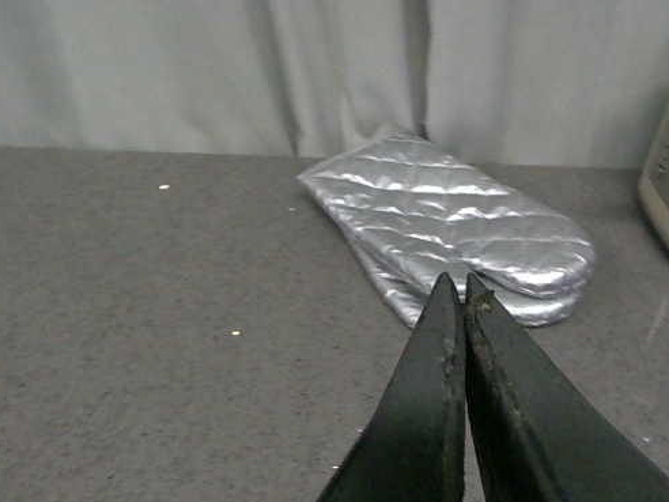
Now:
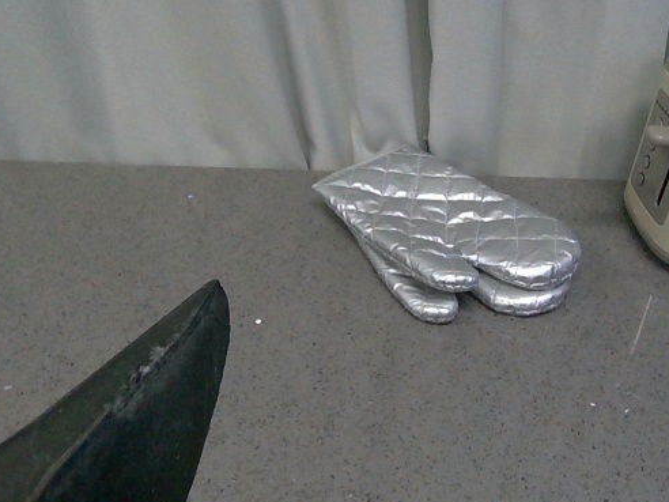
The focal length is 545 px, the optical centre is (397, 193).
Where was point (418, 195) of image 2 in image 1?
[413, 187]
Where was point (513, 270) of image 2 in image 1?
[520, 276]
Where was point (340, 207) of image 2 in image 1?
[328, 202]
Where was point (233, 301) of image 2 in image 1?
[207, 309]
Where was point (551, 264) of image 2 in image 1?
[562, 270]
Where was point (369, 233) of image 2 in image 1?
[359, 232]
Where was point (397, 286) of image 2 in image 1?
[391, 293]
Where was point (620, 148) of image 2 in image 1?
[634, 135]
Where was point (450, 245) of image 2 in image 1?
[450, 246]
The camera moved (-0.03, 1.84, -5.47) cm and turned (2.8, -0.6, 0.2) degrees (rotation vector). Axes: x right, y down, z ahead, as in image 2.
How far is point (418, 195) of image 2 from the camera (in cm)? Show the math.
Match in image 1: (413, 187)
Lens distortion: small
Corrected for the turn = (413, 187) rotated by (-2.8, 0.6, -0.2) degrees = (419, 214)
Disparity in y = 214 - 195 = 19 px
Pixels from centre = 214 - 193 = 21 px
Depth = (focal length * move down - pixels from centre * move ahead) / disparity = (545 * 1.84 - 21 * (-5.47)) / 19 = (1002.8 - (-114.87)) / 19 = 1117.67 / 19 = 58.8 cm
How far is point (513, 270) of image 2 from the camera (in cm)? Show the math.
Match in image 1: (520, 276)
Lens distortion: small
Corrected for the turn = (520, 276) rotated by (-2.8, 0.6, -0.2) degrees = (527, 303)
Disparity in y = 303 - 270 = 33 px
Pixels from centre = 303 - 193 = 110 px
Depth = (focal length * move down - pixels from centre * move ahead) / disparity = (545 * 1.84 - 110 * (-5.47)) / 33 = (1002.8 - (-601.7)) / 33 = 1604.5 / 33 = 48.6 cm
